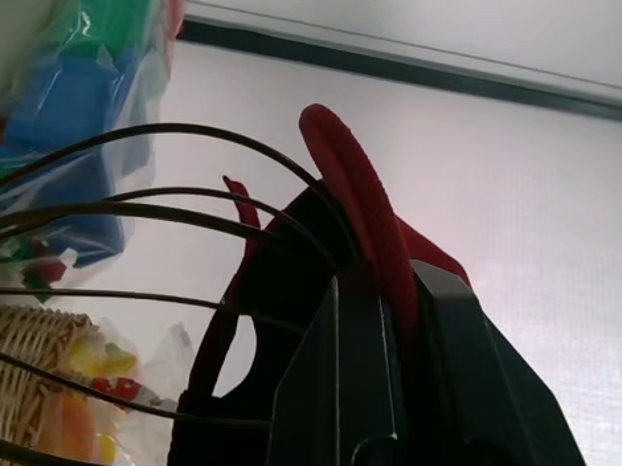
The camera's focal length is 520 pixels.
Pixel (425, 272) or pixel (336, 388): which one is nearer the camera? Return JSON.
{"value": "pixel (336, 388)"}
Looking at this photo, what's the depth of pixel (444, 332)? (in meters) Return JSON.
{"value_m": 0.068}
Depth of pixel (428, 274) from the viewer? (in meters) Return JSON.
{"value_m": 0.081}
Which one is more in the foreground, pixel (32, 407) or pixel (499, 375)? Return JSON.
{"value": "pixel (499, 375)"}
